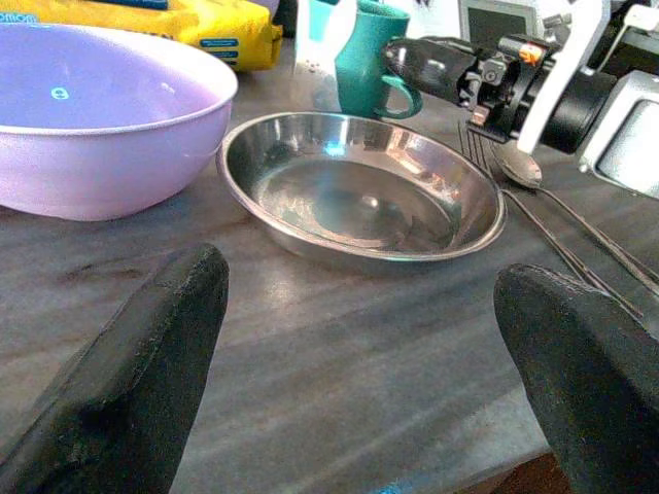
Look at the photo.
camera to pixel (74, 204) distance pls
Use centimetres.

16.5 centimetres.

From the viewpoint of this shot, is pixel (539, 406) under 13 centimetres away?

Yes.

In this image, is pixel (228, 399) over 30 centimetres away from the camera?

No.

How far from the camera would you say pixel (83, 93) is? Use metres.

0.228 metres.

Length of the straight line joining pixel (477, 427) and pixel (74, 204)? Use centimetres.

17.8 centimetres.

